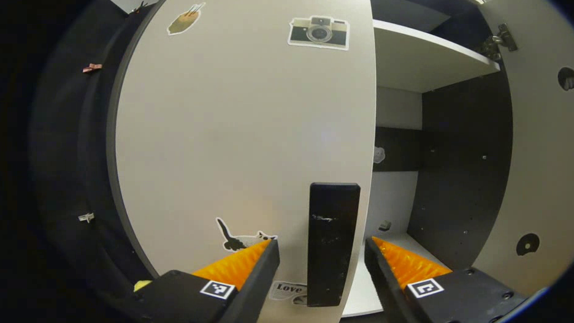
From the spot at (443,92) to the black upright bar handle near (332,244) it is 42 cm.
As far as I can tell, the spot at (243,98) is 14 cm from the camera.
As far as I can tell, the black upright bar handle near (332,244) is 12 cm from the camera.
